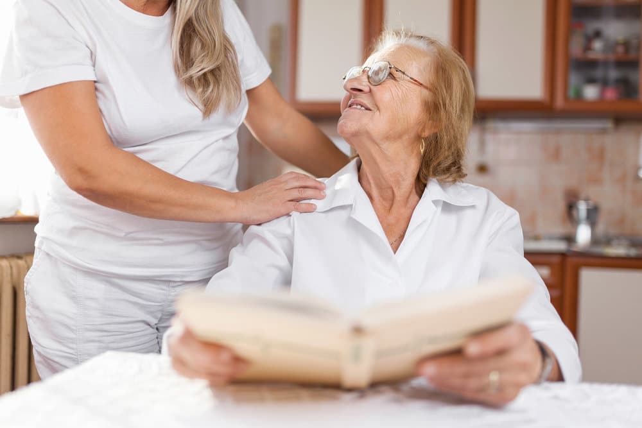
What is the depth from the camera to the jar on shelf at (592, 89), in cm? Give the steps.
Opposite edges: (580, 90), (602, 90)
Real size across the line of sight ≈ 10.9 cm
Size in pixels = 602 − 580 = 22 px
Focal length ≈ 650 px
Depth = focal length × real size / size in pixels = 650 × 10.9 / 22 = 322.0 cm
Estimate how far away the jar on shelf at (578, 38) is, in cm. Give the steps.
Opposite edges: (577, 21), (577, 55)
Real size across the line of sight ≈ 17.4 cm
Size in pixels = 55 − 21 = 34 px
Depth = focal length × real size / size in pixels = 650 × 17.4 / 34 = 332.6 cm
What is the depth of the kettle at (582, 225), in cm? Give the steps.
Opposite edges: (582, 198), (586, 247)
Real size across the line of sight ≈ 25.0 cm
Size in pixels = √((586 − 582)² + (247 − 198)²) = 49 px
Depth = focal length × real size / size in pixels = 650 × 25.0 / 49 = 331.6 cm
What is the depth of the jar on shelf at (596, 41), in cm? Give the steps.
Opposite edges: (597, 28), (597, 53)
Real size across the line of sight ≈ 12.7 cm
Size in pixels = 53 − 28 = 25 px
Depth = focal length × real size / size in pixels = 650 × 12.7 / 25 = 330.2 cm
